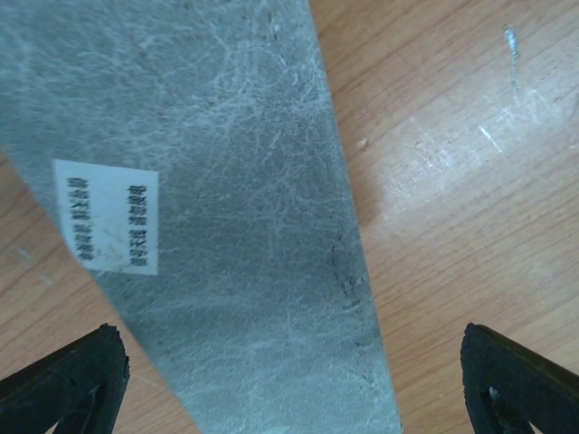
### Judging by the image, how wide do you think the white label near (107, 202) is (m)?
Best guess: 0.020 m.

